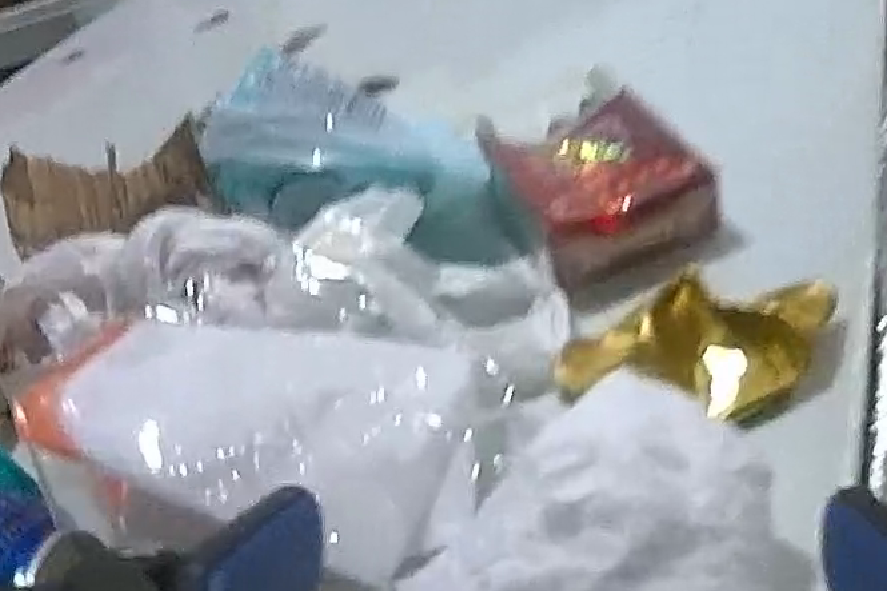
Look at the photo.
Question: Suppose the white crumpled tissue were placed in the red packet at (614,187)'s spot. Would it appear smaller in the camera image than it does now?
Answer: yes

Question: If the picture loses rows of pixels from its top, does the red packet at (614,187) outlast the gold foil wrapper?
Answer: no

Question: A scanner reads this picture one horizontal line at a time, beginning with the bottom line. Which of the gold foil wrapper or the white crumpled tissue does it reach first?
Answer: the white crumpled tissue

Question: If they were matching objects, which would take up more pixels in this wrist-camera shot, the gold foil wrapper or the white crumpled tissue?
Answer: the white crumpled tissue

Question: In a per-half count of items, which half's total, right or left, does the gold foil wrapper not add to?
Answer: left

